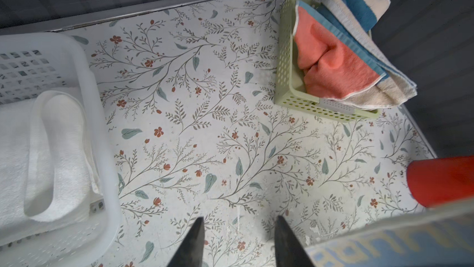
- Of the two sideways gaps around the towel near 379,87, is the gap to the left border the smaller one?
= no
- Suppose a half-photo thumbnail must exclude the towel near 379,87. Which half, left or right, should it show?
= left
